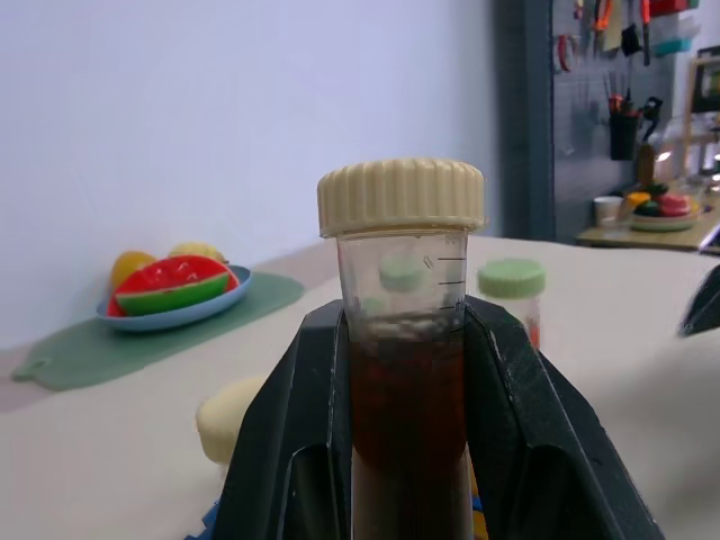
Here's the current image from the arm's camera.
* **estimated depth of the spot at pixel 329,228:** 0.082 metres
* **farther of the spot at pixel 374,407 and the spot at pixel 36,370:** the spot at pixel 36,370
* **sensor-to-spot at pixel 457,293 distance:** 0.082 metres
* **which nearer the spot at pixel 286,254 or the spot at pixel 316,362:** the spot at pixel 316,362
* **the spot at pixel 457,293 distance from the spot at pixel 203,423:** 0.105 metres
* **the spot at pixel 203,423 depth value:** 0.146 metres
* **Distance (the spot at pixel 36,370, the spot at pixel 374,407):** 0.536 metres
